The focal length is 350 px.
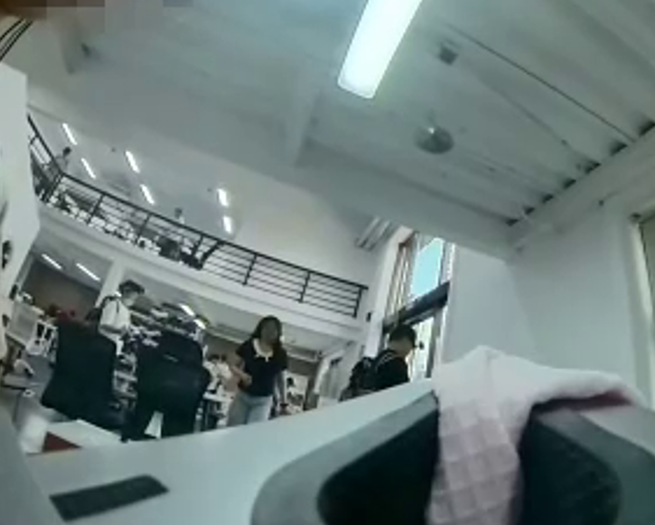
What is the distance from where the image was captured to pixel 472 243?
2783mm

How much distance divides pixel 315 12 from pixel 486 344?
2.799 meters

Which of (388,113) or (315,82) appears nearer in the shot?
(315,82)

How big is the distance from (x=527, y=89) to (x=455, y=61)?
1.425 feet

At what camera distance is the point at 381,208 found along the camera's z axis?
2.683 meters

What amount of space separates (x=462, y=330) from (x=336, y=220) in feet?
10.735

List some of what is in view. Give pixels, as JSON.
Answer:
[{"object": "pink cloth", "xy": [486, 467]}]

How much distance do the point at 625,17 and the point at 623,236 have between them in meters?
1.317

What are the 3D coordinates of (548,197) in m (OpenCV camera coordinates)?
(1.648, -0.474, 2.272)

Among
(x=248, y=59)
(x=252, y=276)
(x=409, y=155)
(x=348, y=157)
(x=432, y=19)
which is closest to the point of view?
(x=432, y=19)

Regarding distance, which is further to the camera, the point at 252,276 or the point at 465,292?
the point at 252,276

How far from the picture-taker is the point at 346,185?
8.741ft

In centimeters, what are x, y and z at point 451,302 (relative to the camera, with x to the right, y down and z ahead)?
(134.4, 47.7, 383.2)

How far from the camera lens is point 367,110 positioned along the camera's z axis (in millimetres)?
2132

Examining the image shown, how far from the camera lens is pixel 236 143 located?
2.618 meters

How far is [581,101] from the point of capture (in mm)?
1421

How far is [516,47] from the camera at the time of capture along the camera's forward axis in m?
1.331

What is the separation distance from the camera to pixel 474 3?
123.1 cm
